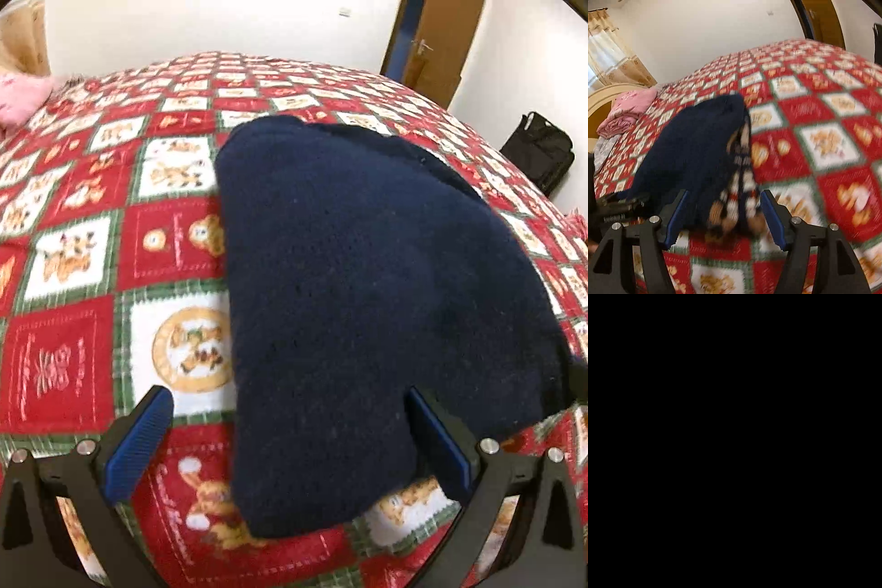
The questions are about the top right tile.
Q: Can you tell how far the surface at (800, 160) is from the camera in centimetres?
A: 17.6
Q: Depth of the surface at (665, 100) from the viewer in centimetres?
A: 84.6
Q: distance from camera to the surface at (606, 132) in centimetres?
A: 78.5
